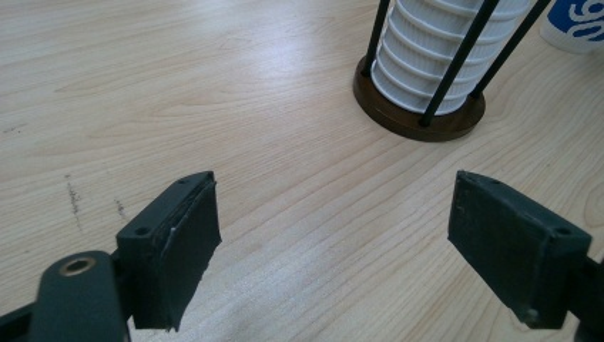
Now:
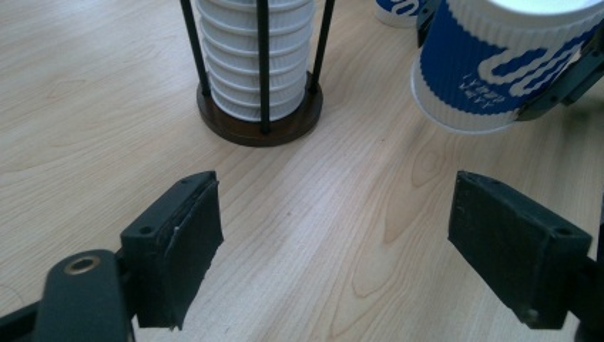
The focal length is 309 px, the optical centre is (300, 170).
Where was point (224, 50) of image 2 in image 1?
[420, 28]
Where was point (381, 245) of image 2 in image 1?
hidden
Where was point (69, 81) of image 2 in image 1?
[237, 39]
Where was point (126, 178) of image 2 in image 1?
[280, 135]
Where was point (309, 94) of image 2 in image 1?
[471, 98]
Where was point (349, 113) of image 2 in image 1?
[509, 128]
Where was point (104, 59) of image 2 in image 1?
[269, 25]
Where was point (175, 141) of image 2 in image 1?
[329, 113]
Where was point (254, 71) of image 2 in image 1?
[443, 56]
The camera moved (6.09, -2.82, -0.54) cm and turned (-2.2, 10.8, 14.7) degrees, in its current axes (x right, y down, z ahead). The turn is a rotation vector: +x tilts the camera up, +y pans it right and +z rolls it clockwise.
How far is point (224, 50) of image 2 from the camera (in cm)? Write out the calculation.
Match in image 1: (420, 28)
Lens distortion: small
Without the rotation = (420, 28) rotated by (2.2, -10.8, -14.7) degrees = (319, 2)
Shift in x = 319 - 224 = 95 px
Pixels from centre = 319 - 300 = 19 px
Depth = (focal length * move right - pixels from centre * move ahead) / shift = (309 * 6.09 - 19 * (-0.54)) / 95 = (1881.81 - (-10.26)) / 95 = 1892.07 / 95 = 19.9 cm
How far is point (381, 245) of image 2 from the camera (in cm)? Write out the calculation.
Match in image 1: hidden, so can't triangulate
Depth by eye ~ 20.4 cm
